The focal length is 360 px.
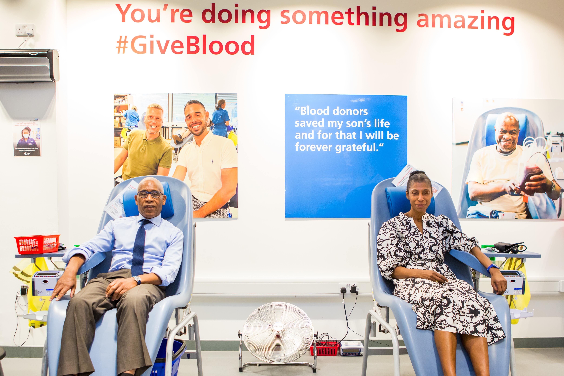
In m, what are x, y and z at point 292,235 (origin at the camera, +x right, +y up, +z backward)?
(0.09, -0.38, -2.87)

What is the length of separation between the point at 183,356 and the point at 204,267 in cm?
65

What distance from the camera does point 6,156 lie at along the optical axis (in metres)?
2.73

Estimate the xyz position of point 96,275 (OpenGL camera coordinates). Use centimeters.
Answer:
(-106, -50, -207)

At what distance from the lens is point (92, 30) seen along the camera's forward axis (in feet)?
9.23

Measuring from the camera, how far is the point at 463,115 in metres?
2.91

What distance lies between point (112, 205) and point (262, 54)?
1.59 meters

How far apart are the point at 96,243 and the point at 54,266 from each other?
99 centimetres

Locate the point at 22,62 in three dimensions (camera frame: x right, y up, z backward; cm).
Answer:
(-184, 89, -259)

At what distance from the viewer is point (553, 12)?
2955 millimetres

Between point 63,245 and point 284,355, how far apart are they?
62.4 inches

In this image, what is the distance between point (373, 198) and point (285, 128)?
99 centimetres

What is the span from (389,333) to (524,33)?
260 centimetres

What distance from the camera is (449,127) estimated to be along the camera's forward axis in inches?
115

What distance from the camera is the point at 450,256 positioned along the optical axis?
2.23m

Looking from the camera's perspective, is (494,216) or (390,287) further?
(494,216)

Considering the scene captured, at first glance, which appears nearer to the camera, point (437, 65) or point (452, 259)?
point (452, 259)

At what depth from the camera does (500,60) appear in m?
2.93

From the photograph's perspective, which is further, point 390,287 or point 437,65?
point 437,65

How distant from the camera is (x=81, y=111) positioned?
111 inches

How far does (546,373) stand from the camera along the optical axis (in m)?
2.50
